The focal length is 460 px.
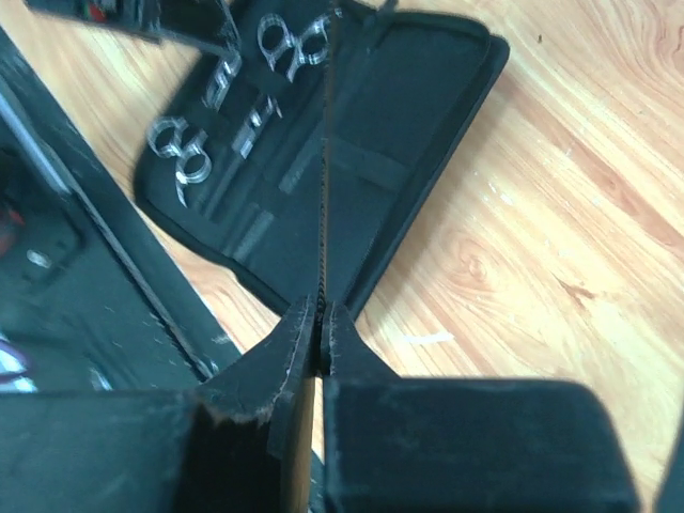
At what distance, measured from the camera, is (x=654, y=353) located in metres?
0.280

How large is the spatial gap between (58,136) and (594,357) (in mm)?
442

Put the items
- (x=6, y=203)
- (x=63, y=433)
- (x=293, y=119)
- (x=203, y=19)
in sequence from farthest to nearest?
1. (x=6, y=203)
2. (x=293, y=119)
3. (x=203, y=19)
4. (x=63, y=433)

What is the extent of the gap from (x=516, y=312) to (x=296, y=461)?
0.843 ft

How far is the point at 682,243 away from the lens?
0.282 metres

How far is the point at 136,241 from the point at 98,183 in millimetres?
61

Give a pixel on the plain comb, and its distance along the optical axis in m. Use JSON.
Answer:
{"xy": [326, 160], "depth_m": 0.310}

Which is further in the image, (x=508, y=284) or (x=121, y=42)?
(x=121, y=42)

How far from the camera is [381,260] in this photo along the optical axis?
27.7 centimetres

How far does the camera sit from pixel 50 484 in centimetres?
2.9

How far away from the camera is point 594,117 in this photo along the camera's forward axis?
299 mm

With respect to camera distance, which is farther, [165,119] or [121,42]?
[121,42]

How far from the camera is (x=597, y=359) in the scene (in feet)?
0.938

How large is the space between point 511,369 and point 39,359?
14.08 inches

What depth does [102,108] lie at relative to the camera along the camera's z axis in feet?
1.238

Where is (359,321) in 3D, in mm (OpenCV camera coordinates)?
(12, 45, 318)

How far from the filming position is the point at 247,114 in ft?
1.111

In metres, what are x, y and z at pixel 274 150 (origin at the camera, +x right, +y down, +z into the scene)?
(-0.049, -0.078, 0.334)
